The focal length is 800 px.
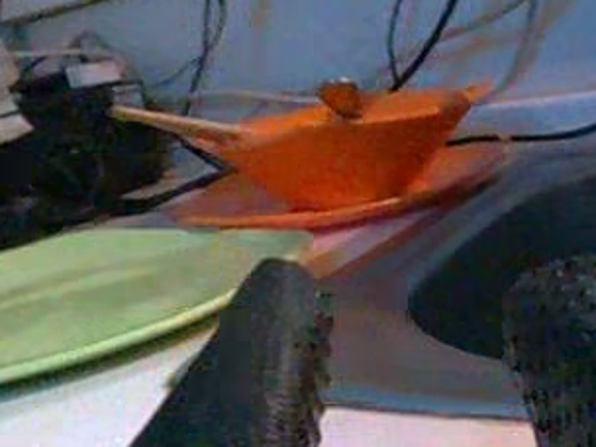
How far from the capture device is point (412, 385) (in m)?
0.23

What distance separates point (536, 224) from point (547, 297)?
0.41m

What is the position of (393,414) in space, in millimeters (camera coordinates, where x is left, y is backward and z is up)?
(-27, -219, -54)

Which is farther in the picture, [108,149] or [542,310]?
[108,149]

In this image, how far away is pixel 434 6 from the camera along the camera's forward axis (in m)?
0.64

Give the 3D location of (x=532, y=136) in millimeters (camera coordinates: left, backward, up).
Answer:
(-188, -620, 71)

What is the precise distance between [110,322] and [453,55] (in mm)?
421

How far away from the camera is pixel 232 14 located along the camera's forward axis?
768 millimetres

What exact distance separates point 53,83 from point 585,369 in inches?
31.67

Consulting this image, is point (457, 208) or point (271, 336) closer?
point (271, 336)

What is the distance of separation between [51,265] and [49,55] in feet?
1.58

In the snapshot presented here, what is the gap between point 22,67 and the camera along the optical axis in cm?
93.2

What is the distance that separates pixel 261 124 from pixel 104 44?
369mm

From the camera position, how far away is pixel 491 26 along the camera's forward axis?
0.63m

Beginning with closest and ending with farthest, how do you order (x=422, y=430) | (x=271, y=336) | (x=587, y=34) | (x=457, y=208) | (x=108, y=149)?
(x=271, y=336) < (x=422, y=430) < (x=457, y=208) < (x=587, y=34) < (x=108, y=149)

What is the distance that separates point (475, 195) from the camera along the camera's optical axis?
0.48 metres

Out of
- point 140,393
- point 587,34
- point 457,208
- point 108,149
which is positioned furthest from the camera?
point 108,149

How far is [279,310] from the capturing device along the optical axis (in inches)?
3.49

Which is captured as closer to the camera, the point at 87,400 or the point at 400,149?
the point at 87,400

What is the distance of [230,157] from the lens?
491 mm

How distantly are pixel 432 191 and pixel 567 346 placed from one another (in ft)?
1.29

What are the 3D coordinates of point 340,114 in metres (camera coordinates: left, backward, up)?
(-0.023, -0.435, 0.060)

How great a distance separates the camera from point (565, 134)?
0.61 m
